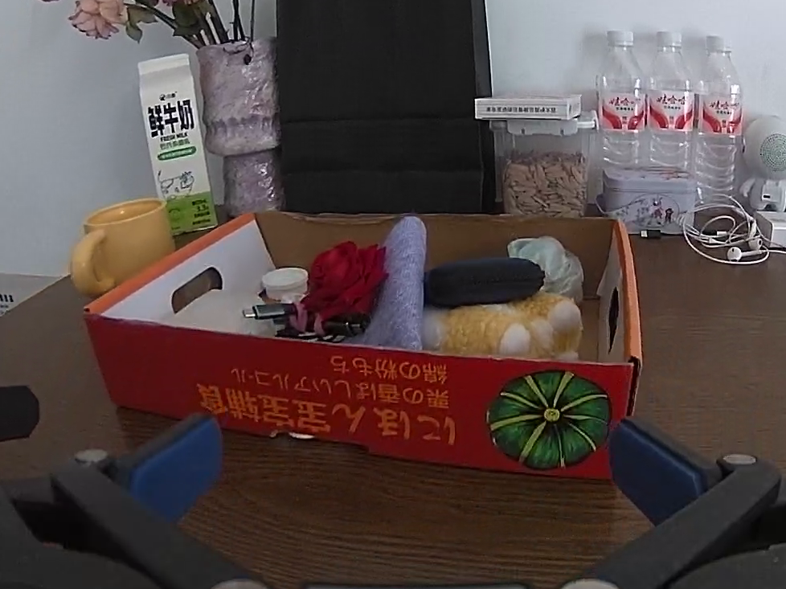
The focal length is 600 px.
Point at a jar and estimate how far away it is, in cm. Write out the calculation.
Position in the image: (543, 158)
Endpoints: (498, 172), (588, 164)
Span in pixels = √((588 - 498)² + (172 - 164)²) = 90 px
Real span ≈ 10.2 cm
Distance from the camera = focal length × real span / span in pixels = 600 × 10.2 / 90 = 68.0 cm
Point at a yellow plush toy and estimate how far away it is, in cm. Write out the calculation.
Position in the image: (543, 325)
Endpoints: (423, 320), (582, 327)
Span in pixels = √((582 - 423)² + (327 - 320)²) = 159 px
Real span ≈ 9.5 cm
Distance from the camera = focal length × real span / span in pixels = 600 × 9.5 / 159 = 35.8 cm
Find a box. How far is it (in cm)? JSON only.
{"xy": [386, 401], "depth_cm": 29.1}
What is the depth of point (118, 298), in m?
0.366
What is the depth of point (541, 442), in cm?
27.7
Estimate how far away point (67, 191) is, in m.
0.989
